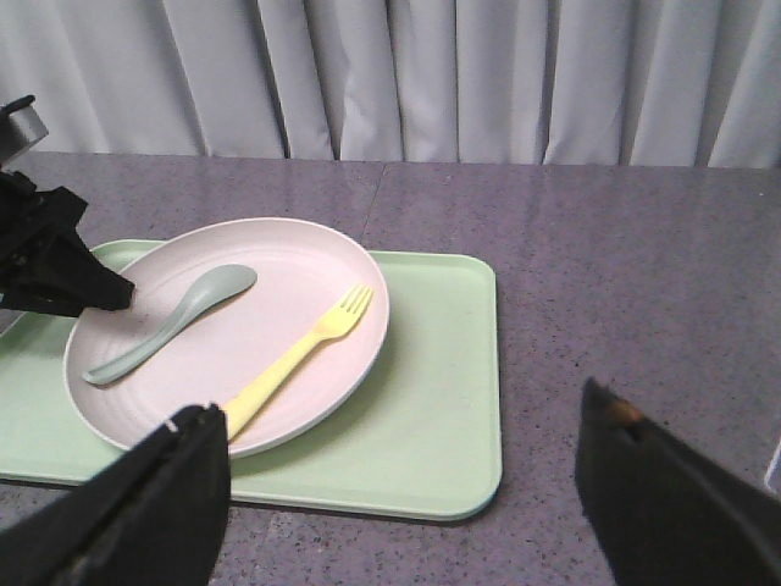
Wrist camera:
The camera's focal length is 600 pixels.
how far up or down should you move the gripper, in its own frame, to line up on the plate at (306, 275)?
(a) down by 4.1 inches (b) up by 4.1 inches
(a)
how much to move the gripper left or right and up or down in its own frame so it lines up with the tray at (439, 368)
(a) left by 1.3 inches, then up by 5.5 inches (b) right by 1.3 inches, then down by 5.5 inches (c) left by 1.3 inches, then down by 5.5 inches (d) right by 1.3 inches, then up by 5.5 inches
(b)
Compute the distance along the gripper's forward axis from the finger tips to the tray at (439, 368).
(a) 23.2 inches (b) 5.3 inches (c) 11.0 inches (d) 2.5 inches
(c)
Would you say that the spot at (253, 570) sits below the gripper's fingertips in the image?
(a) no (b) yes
(b)
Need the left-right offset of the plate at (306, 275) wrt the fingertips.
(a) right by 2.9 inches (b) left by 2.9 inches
(b)
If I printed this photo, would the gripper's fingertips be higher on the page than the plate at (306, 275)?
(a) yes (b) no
(b)
